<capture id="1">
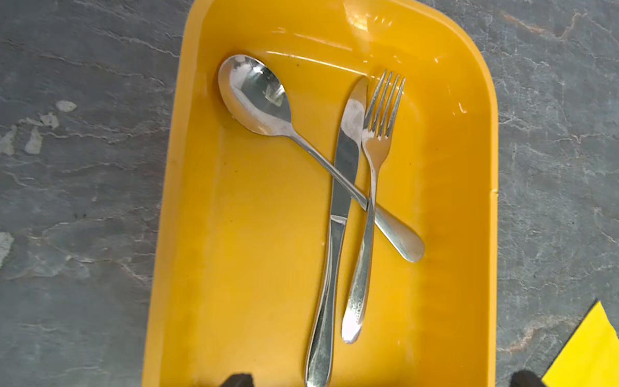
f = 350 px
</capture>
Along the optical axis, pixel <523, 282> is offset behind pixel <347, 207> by 38 mm.
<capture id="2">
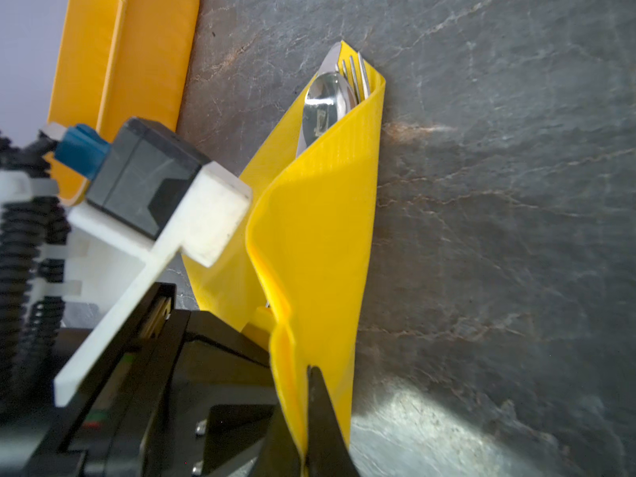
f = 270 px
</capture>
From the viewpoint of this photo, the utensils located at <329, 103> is 149 mm away.
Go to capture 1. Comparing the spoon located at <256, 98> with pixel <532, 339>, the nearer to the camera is the spoon located at <256, 98>.
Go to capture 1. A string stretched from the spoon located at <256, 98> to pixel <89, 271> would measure 116 mm.
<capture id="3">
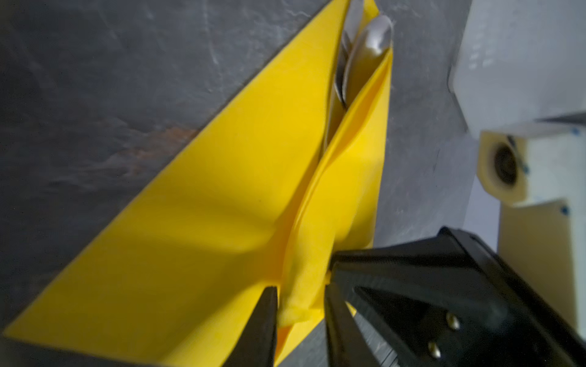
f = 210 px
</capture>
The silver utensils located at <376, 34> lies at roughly 107 mm from the camera.
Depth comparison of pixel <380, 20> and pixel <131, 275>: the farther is pixel <380, 20>.
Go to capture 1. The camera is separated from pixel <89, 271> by 196 mm.
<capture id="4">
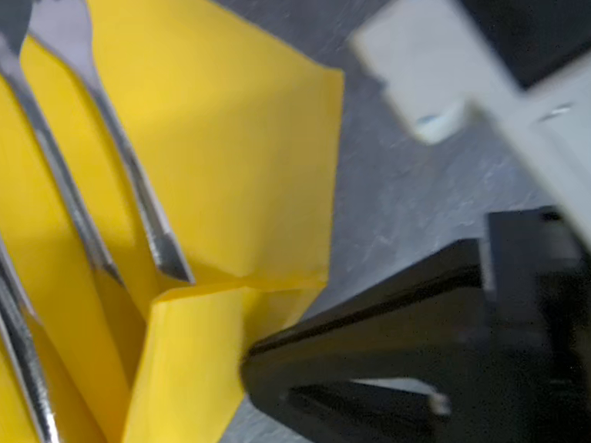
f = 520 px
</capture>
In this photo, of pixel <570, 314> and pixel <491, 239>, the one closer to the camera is pixel <570, 314>.
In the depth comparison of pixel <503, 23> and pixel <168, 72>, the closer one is pixel <503, 23>.
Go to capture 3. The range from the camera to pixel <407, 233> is 250 mm.
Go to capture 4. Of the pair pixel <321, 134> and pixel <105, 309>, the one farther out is pixel <321, 134>.
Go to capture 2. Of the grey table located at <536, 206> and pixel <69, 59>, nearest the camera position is the grey table located at <536, 206>.
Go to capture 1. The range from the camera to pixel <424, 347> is 227 mm.
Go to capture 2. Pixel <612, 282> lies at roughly 100 mm from the camera.
